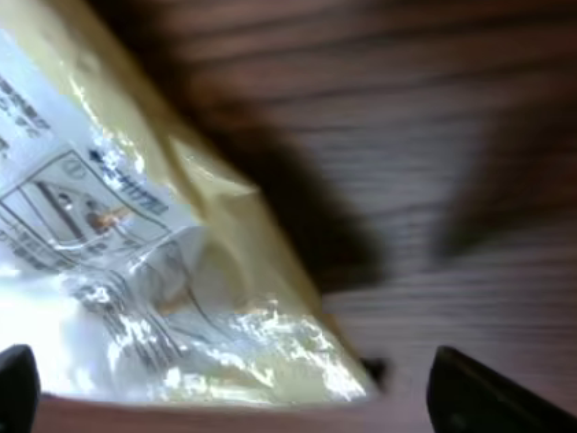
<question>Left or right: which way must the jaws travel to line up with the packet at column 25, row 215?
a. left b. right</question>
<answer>a</answer>
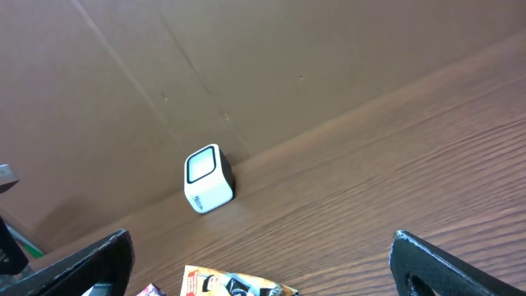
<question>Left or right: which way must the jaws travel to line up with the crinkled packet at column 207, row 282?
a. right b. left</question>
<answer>b</answer>
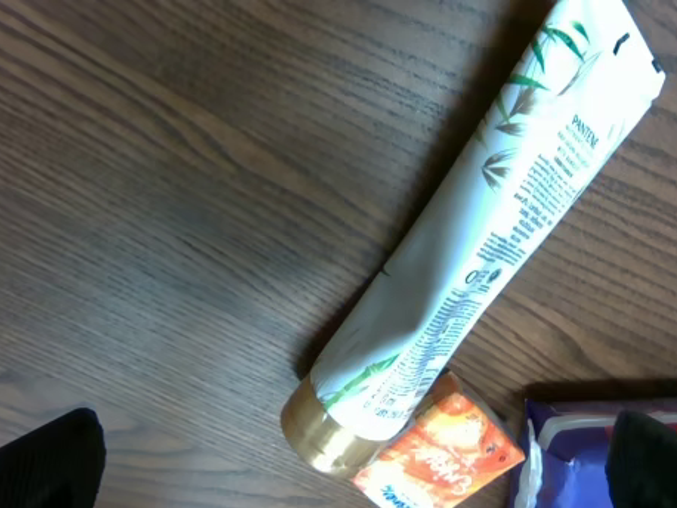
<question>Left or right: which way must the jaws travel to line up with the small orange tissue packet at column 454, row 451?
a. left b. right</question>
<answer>b</answer>
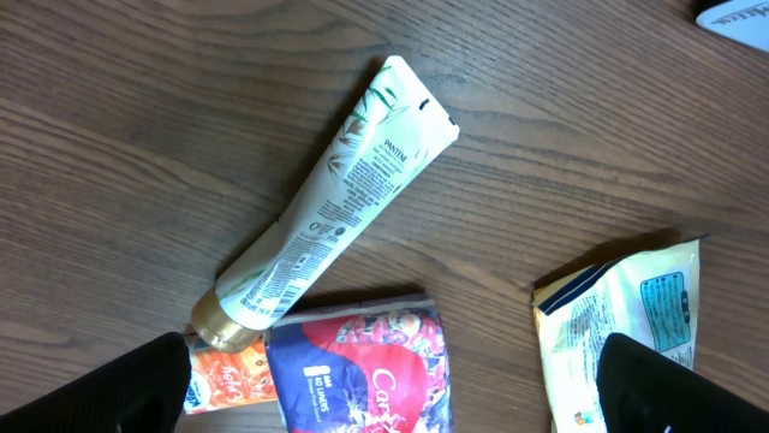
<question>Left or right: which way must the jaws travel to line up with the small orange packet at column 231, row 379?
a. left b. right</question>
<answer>a</answer>
